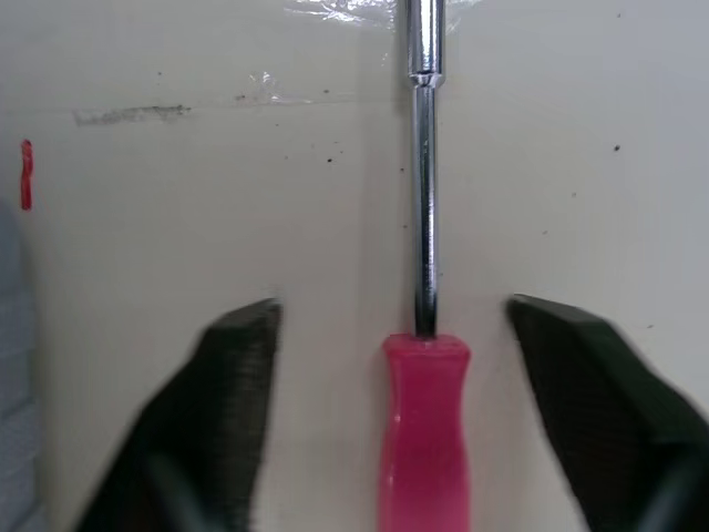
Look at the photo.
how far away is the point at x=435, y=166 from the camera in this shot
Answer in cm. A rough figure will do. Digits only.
10
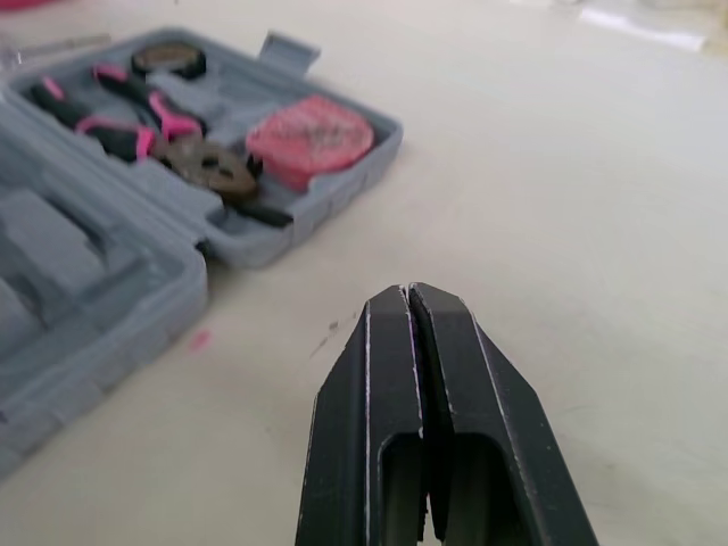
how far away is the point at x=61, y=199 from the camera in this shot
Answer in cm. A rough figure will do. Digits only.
19
